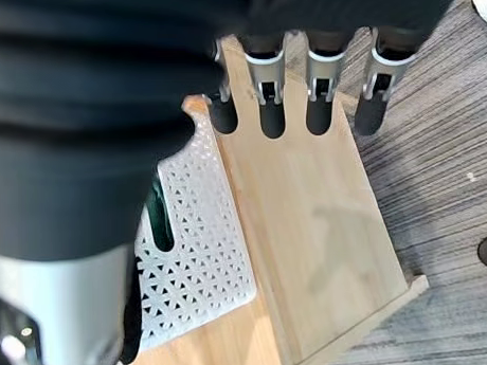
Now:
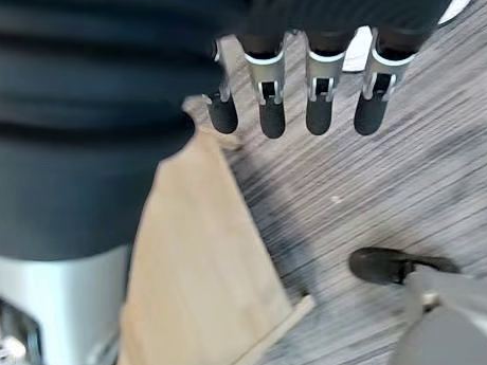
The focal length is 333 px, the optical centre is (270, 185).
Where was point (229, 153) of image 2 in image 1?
[349, 119]
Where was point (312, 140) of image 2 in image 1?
[451, 107]
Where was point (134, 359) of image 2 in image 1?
[277, 300]
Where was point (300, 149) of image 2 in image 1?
[433, 117]
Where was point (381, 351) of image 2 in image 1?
out of view
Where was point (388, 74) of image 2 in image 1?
on the gripper
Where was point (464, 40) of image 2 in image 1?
out of view
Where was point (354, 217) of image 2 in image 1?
out of view
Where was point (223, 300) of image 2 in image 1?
[347, 264]
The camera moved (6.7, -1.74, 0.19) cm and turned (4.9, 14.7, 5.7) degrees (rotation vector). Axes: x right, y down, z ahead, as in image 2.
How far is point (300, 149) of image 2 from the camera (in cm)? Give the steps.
Same point in image 1: (433, 117)
Lens distortion: small
With the camera's turn undone = (433, 117) rotated by (-4.9, -14.7, -5.7) degrees = (330, 140)
Parallax in x = 330 - 300 = 30 px
Pixels from centre = 330 - 270 = 60 px
Depth = (focal length * move right - pixels from centre * move ahead) / parallax = (333 * 6.7 - 60 * 0.19) / 30 = (2231.1 - 11.4) / 30 = 2219.7 / 30 = 74.0 cm
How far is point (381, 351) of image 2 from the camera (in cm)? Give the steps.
Same point in image 1: out of view, so can't triangulate
Estimated depth: about 66.2 cm
